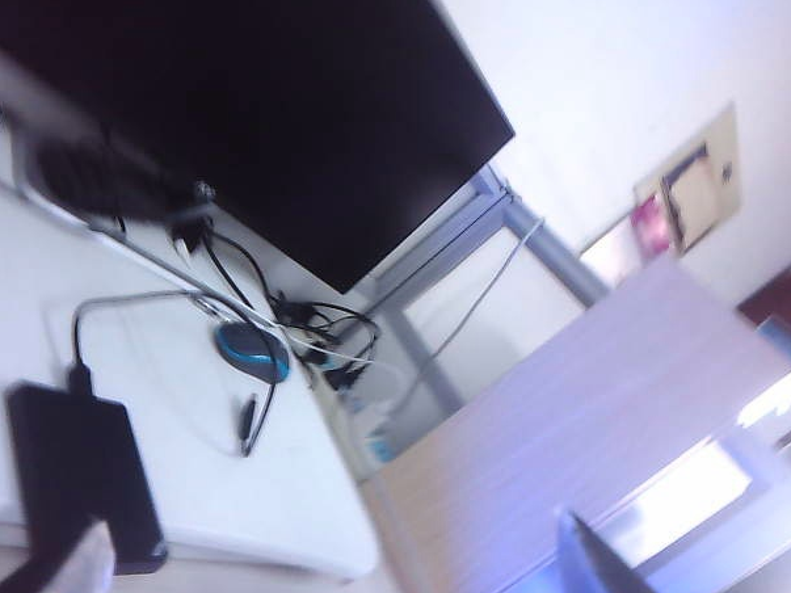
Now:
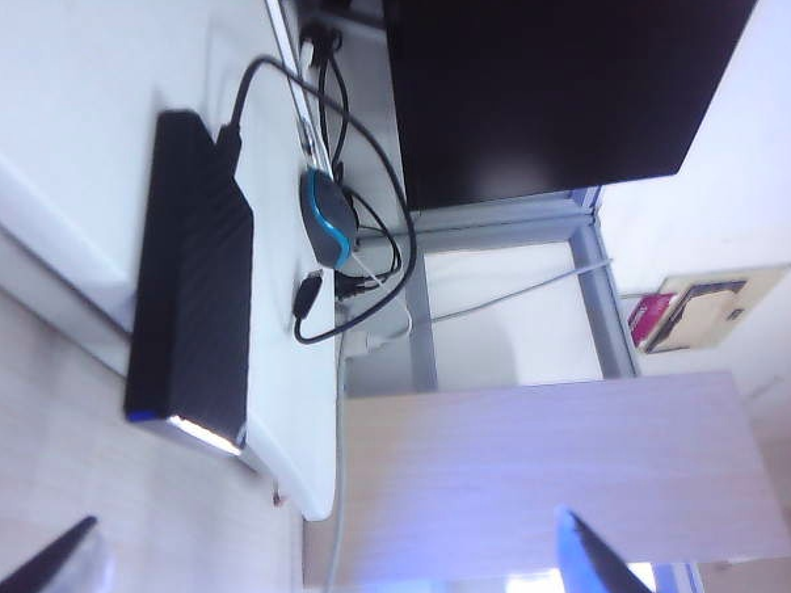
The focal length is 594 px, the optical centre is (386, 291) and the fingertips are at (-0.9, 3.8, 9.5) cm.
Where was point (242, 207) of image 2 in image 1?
[110, 410]
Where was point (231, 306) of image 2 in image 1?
[117, 473]
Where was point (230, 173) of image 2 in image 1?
[89, 395]
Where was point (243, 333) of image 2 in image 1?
[139, 485]
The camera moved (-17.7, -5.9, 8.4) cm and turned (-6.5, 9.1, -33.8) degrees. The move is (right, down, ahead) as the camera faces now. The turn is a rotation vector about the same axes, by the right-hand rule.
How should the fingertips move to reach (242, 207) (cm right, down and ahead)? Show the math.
In image 1: (110, 410)
Lens distortion: small
Corrected for the turn = (110, 410) rotated by (6.5, -9.1, 33.8) degrees = (-12, 135)
Parallax in x = -12 - 242 = -254 px
Pixels from centre = -12 - 386 = -398 px
Depth = (focal length * move right - pixels from centre * move ahead) / parallax = (594 * (-17.7) - (-398) * 8.4) / (-254) = (-10513.8 - (-3343.2)) / (-254) = -7170.6 / (-254) = 28.2 cm
Right of the camera = (x - centre x) * depth / focal length = (242 - 386) * 28.2 / 594 = -6.8 cm
Down from the camera = (y - centre y) * depth / focal length = (207 - 291) * 28.2 / 594 = -4.0 cm
From the fingertips = (right, down, depth) - fingertips = (-6.8, -4.0, 28.2) - (-0.9, 3.8, 9.5) = (-5.9, -7.8, 18.7) cm
If I closed now, would that point be between the fingertips? no
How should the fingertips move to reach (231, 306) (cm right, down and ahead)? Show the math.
In image 1: (117, 473)
Lens distortion: small
Corrected for the turn = (117, 473) rotated by (6.5, -9.1, 33.8) degrees = (-41, 197)
Parallax in x = -41 - 231 = -272 px
Pixels from centre = -41 - 386 = -427 px
Depth = (focal length * move right - pixels from centre * move ahead) / parallax = (594 * (-17.7) - (-427) * 8.4) / (-272) = (-10513.8 - (-3586.8)) / (-272) = -6927 / (-272) = 25.5 cm
Right of the camera = (x - centre x) * depth / focal length = (231 - 386) * 25.5 / 594 = -6.7 cm
Down from the camera = (y - centre y) * depth / focal length = (306 - 291) * 25.5 / 594 = 0.6 cm
From the fingertips = (right, down, depth) - fingertips = (-6.7, 0.6, 25.5) - (-0.9, 3.8, 9.5) = (-5.8, -3.2, 16.0) cm
If I closed now, would that point be between the fingertips? no
